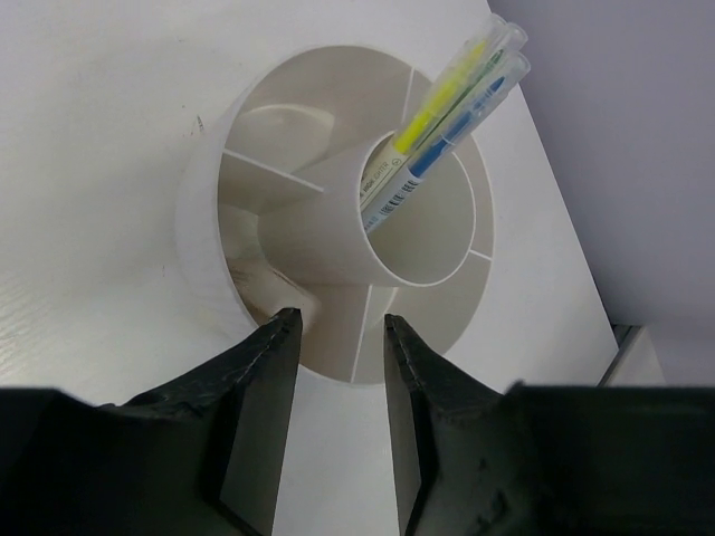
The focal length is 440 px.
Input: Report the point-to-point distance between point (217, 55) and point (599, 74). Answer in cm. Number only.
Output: 34.4
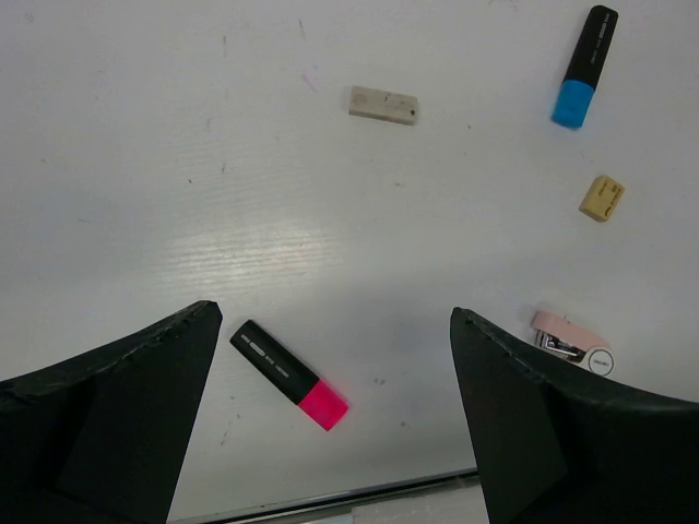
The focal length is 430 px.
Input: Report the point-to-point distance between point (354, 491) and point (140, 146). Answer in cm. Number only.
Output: 32.5
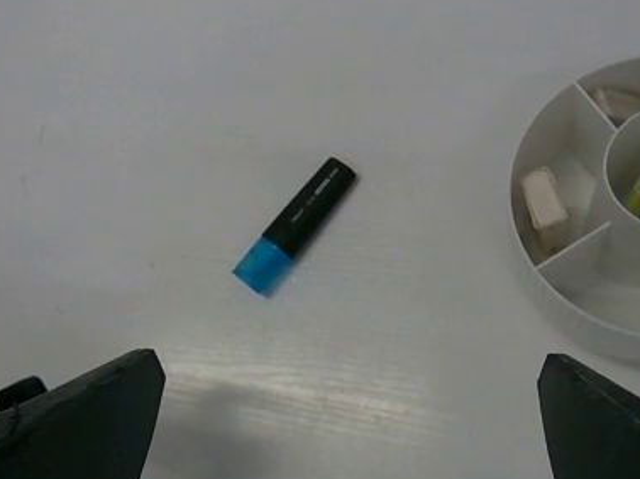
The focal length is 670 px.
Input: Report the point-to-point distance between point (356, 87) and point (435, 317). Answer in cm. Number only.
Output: 17.9
